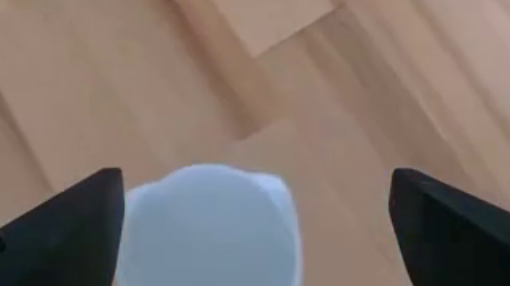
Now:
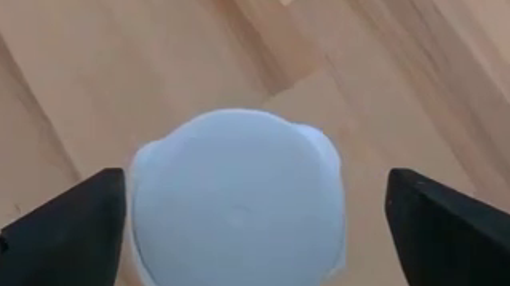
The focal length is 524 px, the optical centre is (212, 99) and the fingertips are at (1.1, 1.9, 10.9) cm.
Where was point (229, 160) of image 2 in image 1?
[201, 211]
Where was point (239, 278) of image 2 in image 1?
out of view
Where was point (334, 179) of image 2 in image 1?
[288, 227]
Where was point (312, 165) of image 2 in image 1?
[269, 215]
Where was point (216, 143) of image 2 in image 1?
[190, 196]
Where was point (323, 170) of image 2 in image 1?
[279, 219]
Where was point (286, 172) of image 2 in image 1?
[248, 221]
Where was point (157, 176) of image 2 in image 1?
[141, 216]
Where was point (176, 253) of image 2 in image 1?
out of view
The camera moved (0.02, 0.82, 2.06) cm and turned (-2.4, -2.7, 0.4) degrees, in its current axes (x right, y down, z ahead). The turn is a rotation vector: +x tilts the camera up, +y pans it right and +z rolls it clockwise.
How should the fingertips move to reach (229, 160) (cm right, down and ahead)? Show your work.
Match in image 1: (201, 211)
Lens distortion: small
With the camera's turn undone = (201, 211) rotated by (2.4, 2.7, -0.4) degrees = (226, 188)
Parallax in y = 188 - 160 = 28 px
Pixels from centre = 188 - 99 = 89 px
Depth = (focal length * move down - pixels from centre * move ahead) / parallax = (524 * 0.82 - 89 * 2.06) / 28 = (429.68 - 183.34) / 28 = 246.34 / 28 = 8.8 cm
Right of the camera = (x - centre x) * depth / focal length = (229 - 212) * 8.8 / 524 = 0.3 cm
Down from the camera = (y - centre y) * depth / focal length = (160 - 99) * 8.8 / 524 = 1.0 cm
From the fingertips = (right, down, depth) - fingertips = (0.3, 1.0, 8.8) - (1.1, 1.9, 10.9) = (-0.8, -0.9, -2.1) cm
Is that point where the fingertips would close? maybe
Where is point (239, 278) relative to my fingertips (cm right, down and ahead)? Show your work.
Match in image 1: out of view, so can't triangulate
Depth ≈ 9.4 cm
Right of the camera = (x - centre x) * depth / focal length = (239 - 212) * 9.4 / 524 = 0.5 cm
Down from the camera = (y - centre y) * depth / focal length = (278 - 99) * 9.4 / 524 = 3.2 cm
From the fingertips = (right, down, depth) - fingertips = (0.5, 3.2, 9.4) - (1.1, 1.9, 10.9) = (-0.6, 1.3, -1.5) cm
Is that point where the fingertips would close? yes
